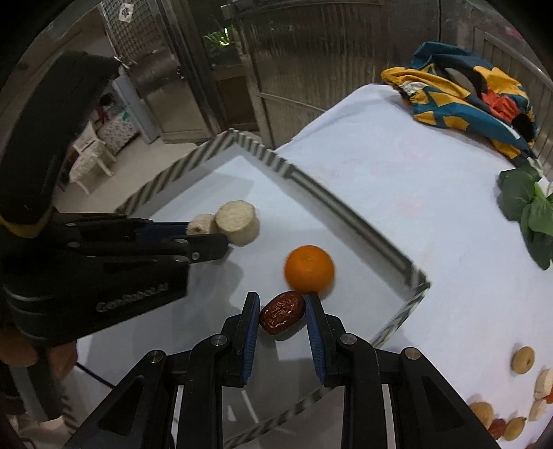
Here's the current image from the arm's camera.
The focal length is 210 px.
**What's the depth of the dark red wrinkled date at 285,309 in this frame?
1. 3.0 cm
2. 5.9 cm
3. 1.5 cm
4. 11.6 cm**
4

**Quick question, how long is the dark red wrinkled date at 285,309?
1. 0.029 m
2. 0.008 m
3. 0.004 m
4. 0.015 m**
1

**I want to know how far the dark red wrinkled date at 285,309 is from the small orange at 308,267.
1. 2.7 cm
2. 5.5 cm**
1

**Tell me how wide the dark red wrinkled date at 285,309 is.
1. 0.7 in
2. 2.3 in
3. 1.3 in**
1

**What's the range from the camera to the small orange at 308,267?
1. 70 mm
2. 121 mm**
2

